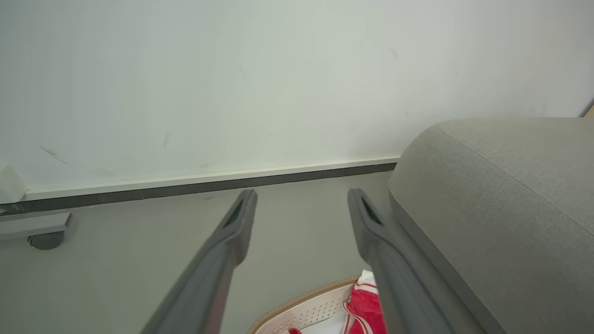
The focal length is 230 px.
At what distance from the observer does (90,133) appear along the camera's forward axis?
52.5 cm

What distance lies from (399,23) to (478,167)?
42.5cm

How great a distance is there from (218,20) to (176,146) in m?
0.330

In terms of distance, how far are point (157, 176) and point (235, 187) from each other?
23.1 cm

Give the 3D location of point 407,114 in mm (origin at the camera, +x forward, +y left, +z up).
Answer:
(794, -386, 221)

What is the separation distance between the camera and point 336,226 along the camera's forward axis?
0.690m

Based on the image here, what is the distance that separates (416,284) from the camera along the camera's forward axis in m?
0.061

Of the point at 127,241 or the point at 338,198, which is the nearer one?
the point at 127,241

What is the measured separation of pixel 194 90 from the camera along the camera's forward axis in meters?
0.542

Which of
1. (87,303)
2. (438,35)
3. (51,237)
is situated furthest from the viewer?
(438,35)

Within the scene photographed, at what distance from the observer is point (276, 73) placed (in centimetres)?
57.6

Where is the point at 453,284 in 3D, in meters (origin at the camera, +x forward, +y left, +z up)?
(0.513, -0.362, -0.249)

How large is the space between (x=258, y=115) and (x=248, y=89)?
0.075 metres

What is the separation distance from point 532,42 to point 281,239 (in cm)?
109.7

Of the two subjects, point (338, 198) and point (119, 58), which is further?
point (338, 198)

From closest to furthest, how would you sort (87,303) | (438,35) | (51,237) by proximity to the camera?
(87,303) < (51,237) < (438,35)

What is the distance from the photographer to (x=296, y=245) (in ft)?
2.034

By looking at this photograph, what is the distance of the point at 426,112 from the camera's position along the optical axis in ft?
2.665

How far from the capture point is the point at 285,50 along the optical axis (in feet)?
1.799

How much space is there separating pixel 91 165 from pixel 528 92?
158.3 centimetres

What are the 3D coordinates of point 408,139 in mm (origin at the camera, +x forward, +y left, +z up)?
(875, -430, 145)

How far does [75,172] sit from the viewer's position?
22.37 inches

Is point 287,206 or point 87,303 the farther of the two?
point 287,206
